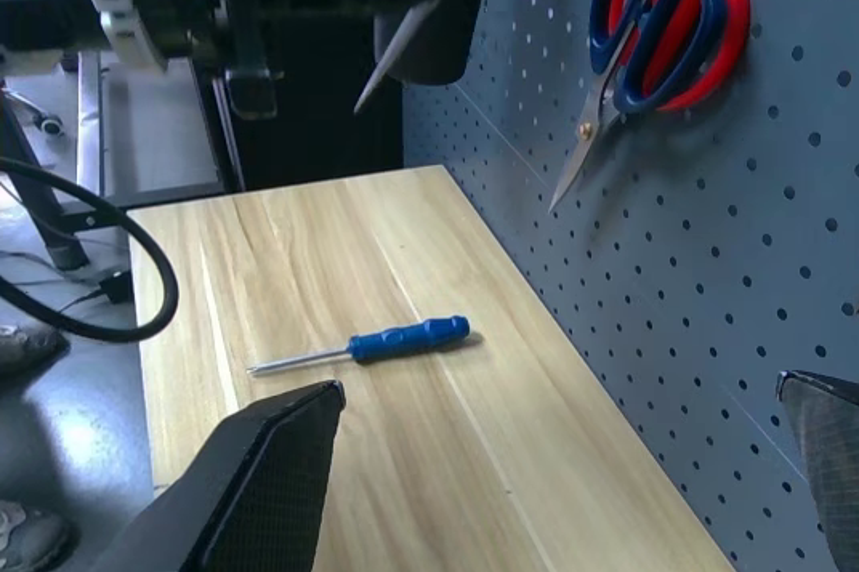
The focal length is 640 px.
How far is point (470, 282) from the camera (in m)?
0.521
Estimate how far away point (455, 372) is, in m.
0.447
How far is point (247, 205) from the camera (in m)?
0.573
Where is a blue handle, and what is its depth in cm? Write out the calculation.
Position in the image: (393, 343)
Endpoints: (350, 351), (468, 326)
Apparent size = sqrt((468 - 350)^2 + (351 - 326)^2) = 121 px
True size ≈ 8.4 cm
Depth = focal length * true size / apparent size = 640 * 8.4 / 121 = 44.4 cm
